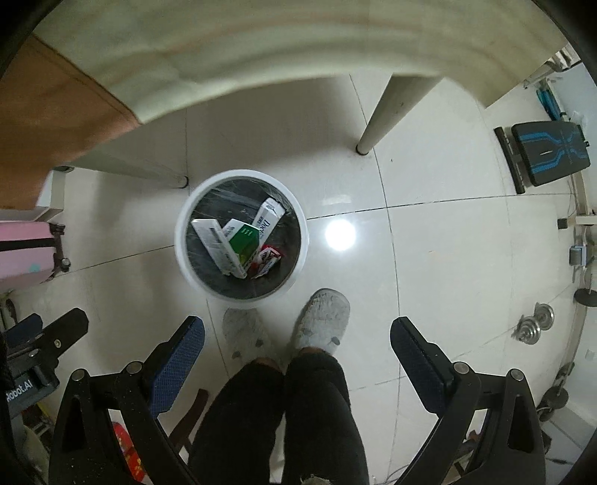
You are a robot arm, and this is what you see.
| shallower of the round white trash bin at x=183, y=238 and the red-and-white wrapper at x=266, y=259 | the round white trash bin |
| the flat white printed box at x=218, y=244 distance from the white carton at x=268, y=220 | 11.3 centimetres |
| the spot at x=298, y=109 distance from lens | 62.2 centimetres |
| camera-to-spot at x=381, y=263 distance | 65.9 centimetres |
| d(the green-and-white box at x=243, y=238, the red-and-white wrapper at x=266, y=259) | 7.7 centimetres |
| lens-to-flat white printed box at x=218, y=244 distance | 42.5 centimetres |
